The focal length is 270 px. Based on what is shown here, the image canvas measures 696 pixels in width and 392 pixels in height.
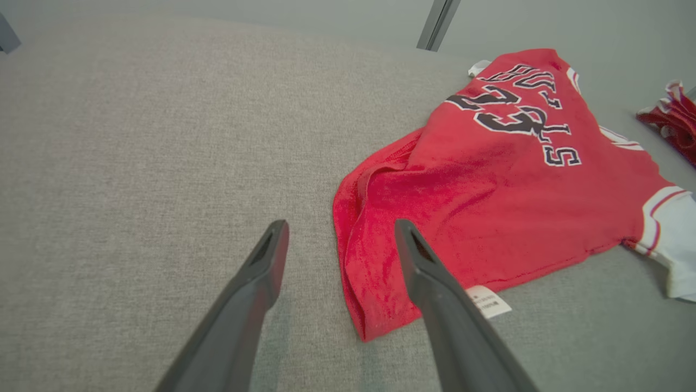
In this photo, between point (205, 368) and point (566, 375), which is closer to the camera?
point (205, 368)

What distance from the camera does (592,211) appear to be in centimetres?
23.5

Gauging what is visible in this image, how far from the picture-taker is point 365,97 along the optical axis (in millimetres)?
273

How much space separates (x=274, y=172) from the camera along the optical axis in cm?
19.6

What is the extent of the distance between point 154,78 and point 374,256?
254mm

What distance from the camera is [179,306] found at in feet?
0.464

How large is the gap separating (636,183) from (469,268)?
25.5cm

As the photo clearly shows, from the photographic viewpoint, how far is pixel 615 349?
0.182 metres

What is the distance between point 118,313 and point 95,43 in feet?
0.980

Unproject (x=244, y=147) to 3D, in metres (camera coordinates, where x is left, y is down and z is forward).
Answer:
(0.080, -0.047, 0.205)

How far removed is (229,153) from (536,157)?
0.262 m

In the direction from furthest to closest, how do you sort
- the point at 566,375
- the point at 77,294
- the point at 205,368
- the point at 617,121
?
1. the point at 617,121
2. the point at 566,375
3. the point at 77,294
4. the point at 205,368

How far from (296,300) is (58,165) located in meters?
0.186

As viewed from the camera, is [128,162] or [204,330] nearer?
[204,330]

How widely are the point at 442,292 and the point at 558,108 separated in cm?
33.0

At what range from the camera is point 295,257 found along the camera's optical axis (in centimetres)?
16.7

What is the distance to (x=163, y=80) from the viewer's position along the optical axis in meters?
0.238

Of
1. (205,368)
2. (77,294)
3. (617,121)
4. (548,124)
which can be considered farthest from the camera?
(617,121)

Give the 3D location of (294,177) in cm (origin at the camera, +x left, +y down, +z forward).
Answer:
(4.0, -2.2, 19.7)

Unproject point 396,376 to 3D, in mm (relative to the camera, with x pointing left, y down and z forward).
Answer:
(-27, 95, 148)

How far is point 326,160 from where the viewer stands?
0.212 meters

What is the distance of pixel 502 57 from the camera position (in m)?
0.329

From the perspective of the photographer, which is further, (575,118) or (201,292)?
(575,118)
